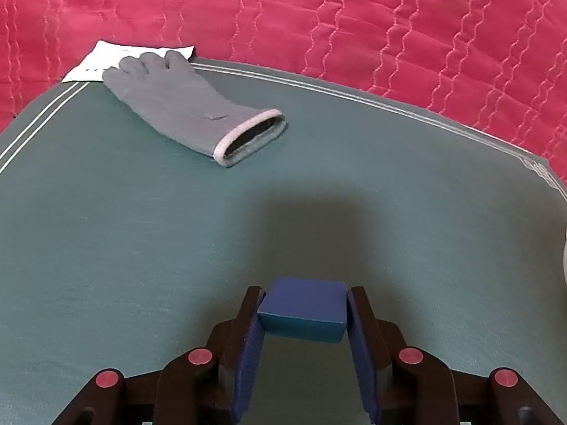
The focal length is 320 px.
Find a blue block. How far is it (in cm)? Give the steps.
Position in the image: (303, 308)
Endpoints: (259, 306), (347, 313)
Span in pixels = √((347 - 259)² + (313 - 306)²) = 88 px
Physical span ≈ 3.1 cm
Distance from the camera = focal length · physical span / span in pixels = 320 · 3.1 / 88 = 11.3 cm
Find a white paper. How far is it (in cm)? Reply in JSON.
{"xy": [100, 63], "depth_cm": 29.3}
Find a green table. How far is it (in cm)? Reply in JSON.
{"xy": [100, 252], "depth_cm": 15.5}
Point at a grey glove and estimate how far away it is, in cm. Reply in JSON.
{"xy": [193, 112], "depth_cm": 24.4}
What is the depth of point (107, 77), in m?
0.260
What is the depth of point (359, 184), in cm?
26.2
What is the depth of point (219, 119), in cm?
24.5
